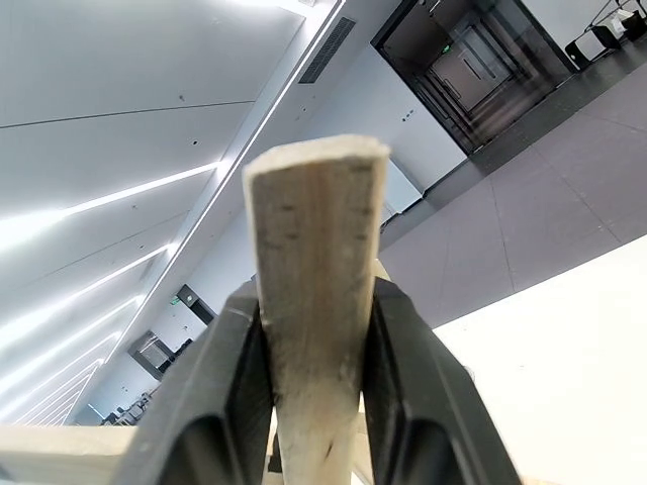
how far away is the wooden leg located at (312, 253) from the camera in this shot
Approx. 0.061 meters.

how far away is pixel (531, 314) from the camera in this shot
Approx. 0.379 meters.

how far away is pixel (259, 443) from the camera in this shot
Approx. 0.068 meters.

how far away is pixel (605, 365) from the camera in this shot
Approx. 0.263 meters.

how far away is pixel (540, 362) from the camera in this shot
Approx. 0.318 meters.

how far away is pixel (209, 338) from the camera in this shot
Approx. 0.064 meters.

